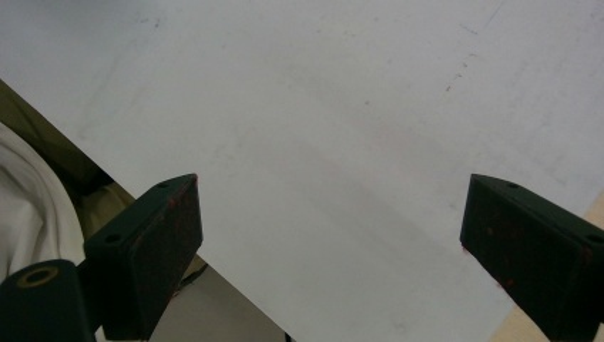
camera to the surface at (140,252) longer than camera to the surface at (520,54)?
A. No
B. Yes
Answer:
A
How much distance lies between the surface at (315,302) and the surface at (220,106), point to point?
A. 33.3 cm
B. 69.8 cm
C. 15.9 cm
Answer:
C
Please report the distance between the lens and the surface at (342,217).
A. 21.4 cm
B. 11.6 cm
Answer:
A
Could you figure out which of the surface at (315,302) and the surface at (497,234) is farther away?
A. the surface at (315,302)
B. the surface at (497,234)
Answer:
A
